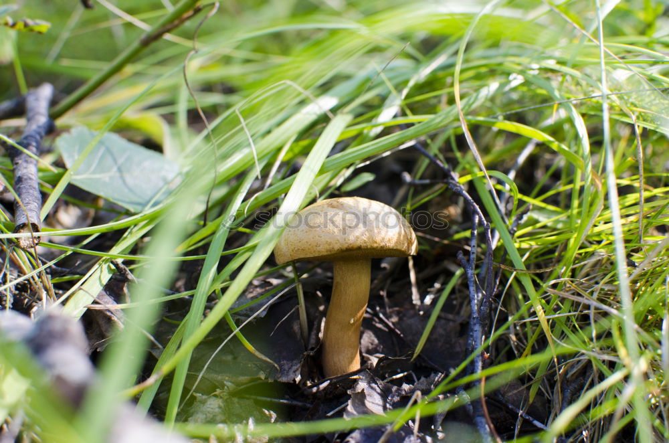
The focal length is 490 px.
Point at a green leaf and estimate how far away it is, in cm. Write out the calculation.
Location: (118, 169)
Edge pixels: (55, 144), (170, 189)
Apparent size = √((170 - 55)² + (189 - 144)²) = 123 px
Real size ≈ 6.4 cm
Depth = focal length × real size / apparent size = 490 × 6.4 / 123 = 25.5 cm
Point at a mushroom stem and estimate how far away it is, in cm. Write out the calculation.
Location: (346, 316)
Edge pixels: (334, 376), (355, 259)
Apparent size = √((355 - 334)² + (376 - 259)²) = 119 px
Real size ≈ 5.2 cm
Depth = focal length × real size / apparent size = 490 × 5.2 / 119 = 21.4 cm
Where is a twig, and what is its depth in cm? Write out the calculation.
Location: (31, 164)
Edge pixels: (21, 247), (41, 84)
Apparent size = √((41 - 21)² + (247 - 84)²) = 164 px
Real size ≈ 7.7 cm
Depth = focal length × real size / apparent size = 490 × 7.7 / 164 = 23.0 cm
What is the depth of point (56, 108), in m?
0.296
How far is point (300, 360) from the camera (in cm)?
20.9
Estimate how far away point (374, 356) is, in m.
0.223
